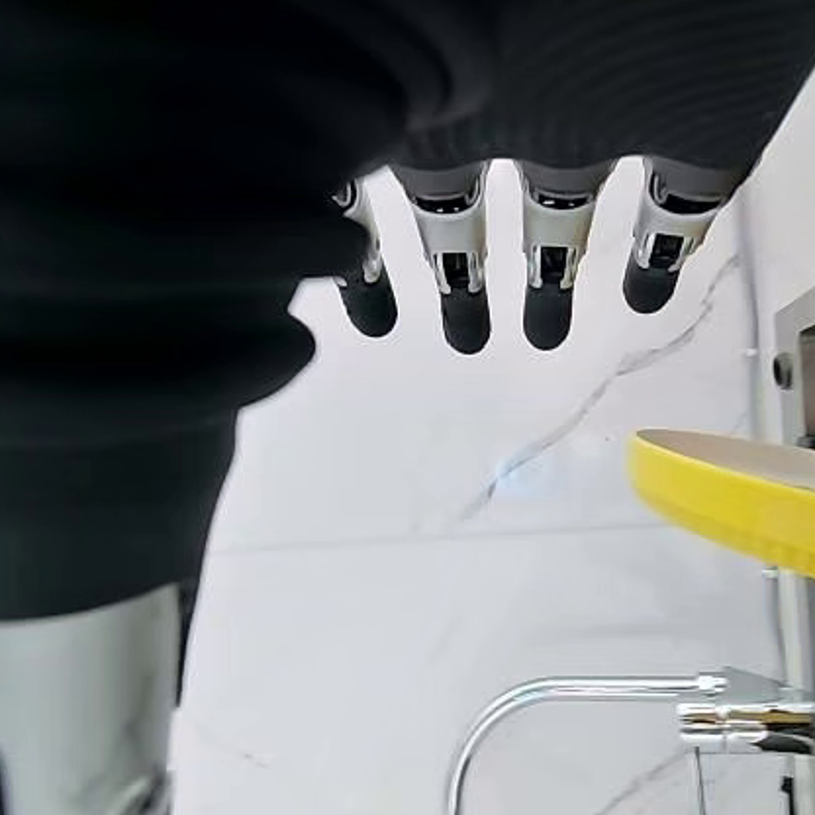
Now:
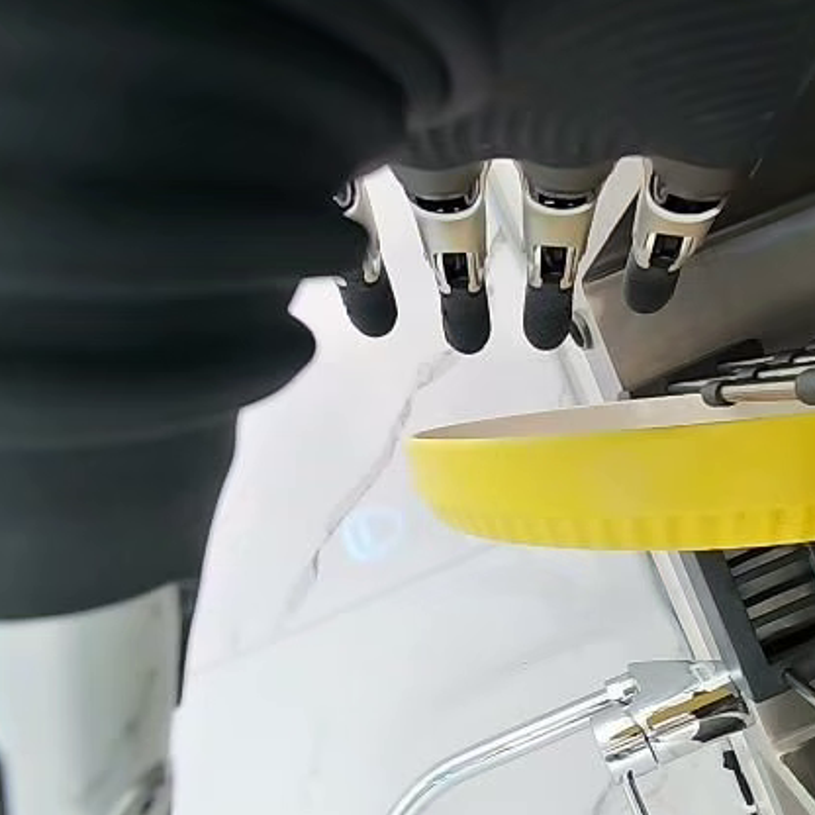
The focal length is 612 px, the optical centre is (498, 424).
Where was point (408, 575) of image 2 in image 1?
[558, 524]
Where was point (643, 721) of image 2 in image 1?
[722, 713]
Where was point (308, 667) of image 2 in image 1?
[459, 566]
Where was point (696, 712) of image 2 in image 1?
[769, 724]
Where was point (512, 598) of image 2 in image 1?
[638, 575]
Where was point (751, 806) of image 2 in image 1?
out of view
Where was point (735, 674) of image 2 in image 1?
out of view
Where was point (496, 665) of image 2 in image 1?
[606, 624]
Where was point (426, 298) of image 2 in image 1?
hidden
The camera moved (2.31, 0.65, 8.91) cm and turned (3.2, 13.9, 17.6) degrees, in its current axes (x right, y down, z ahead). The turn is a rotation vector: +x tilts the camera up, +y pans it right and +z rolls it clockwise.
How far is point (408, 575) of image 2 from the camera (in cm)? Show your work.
In image 1: (558, 524)
Lens distortion: small
Corrected for the turn = (558, 524) rotated by (-3.2, -13.9, -17.6) degrees = (444, 559)
Parallax in x = 444 - 408 = 36 px
Pixels from centre = 444 - 498 = -54 px
Depth = (focal length · move right - pixels from centre · move ahead) / parallax = (612 · 2.31 - (-54) · 8.91) / 36 = (1413.72 - (-481.14)) / 36 = 1894.86 / 36 = 52.6 cm
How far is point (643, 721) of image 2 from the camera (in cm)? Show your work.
In image 1: (722, 713)
Lens distortion: small
Corrected for the turn = (722, 713) rotated by (-3.2, -13.9, -17.6) degrees = (646, 677)
Parallax in y = 677 - 721 = -44 px
Pixels from centre = 677 - 424 = 253 px
Depth = (focal length · move down - pixels from centre · move ahead) / parallax = (612 · 0.65 - 253 · 8.91) / (-44) = (397.8 - 2254.23) / (-44) = -1856.43 / (-44) = 42.2 cm
